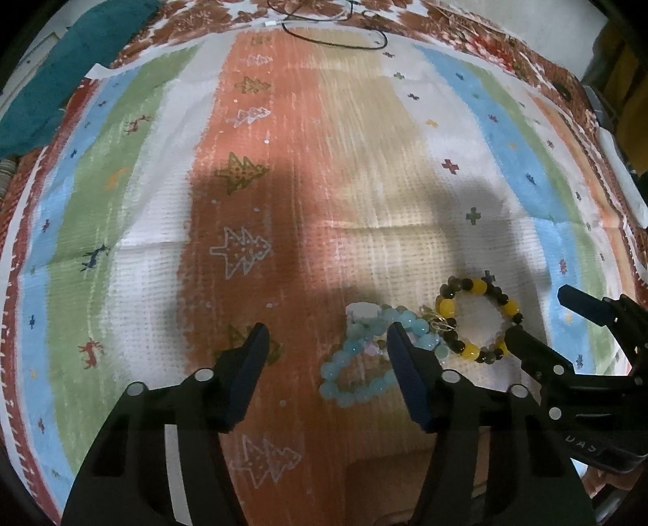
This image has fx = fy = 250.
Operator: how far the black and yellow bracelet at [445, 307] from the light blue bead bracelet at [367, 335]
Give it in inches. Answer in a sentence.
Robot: Taking depth into account, the black and yellow bracelet at [445, 307] and the light blue bead bracelet at [367, 335] are 2.5in apart.
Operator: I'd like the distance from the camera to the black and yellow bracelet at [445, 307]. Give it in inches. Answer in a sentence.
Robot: The camera is separated from the black and yellow bracelet at [445, 307] by 6.5in.
